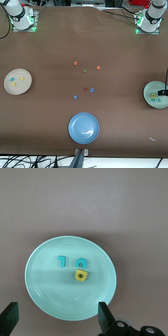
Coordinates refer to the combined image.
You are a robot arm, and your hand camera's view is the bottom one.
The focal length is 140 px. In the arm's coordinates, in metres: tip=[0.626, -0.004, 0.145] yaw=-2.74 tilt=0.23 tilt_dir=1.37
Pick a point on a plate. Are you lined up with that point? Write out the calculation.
Plate: at (55, 287)
Where the gripper would land: (70, 264)
Error right in the picture ≈ -0.036 m
Error up in the picture ≈ -0.056 m
Picture right, in the arm's axes = (cos(yaw), sin(yaw)) = (cos(-2.74), sin(-2.74)) = (-0.920, -0.391)
Picture up, in the arm's axes = (-sin(yaw), cos(yaw)) = (0.391, -0.920)
Move = error right × picture right + error up × picture up = -0.036 × (-0.920, -0.391) + (-0.056) × (0.391, -0.920) = (0.011, 0.066) m
Goal = tip + move = (0.626, -0.004) + (0.011, 0.066) = (0.637, 0.062) m
Length of the move = √(0.011² + 0.066²) = 0.067 m
Lined up (within 0.02 m)? 0.067 ≥ 0.02, so no
